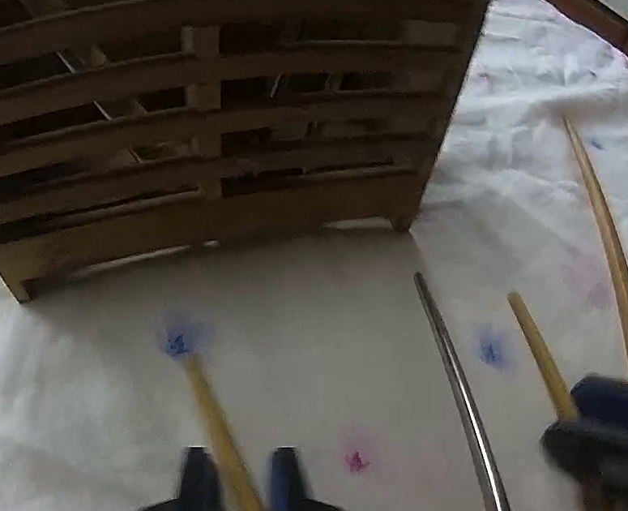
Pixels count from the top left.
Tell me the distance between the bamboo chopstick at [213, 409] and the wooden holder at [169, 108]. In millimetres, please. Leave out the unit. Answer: 78
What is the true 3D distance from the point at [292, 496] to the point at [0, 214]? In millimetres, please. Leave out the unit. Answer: 103
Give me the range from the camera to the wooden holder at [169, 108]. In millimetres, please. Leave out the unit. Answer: 115
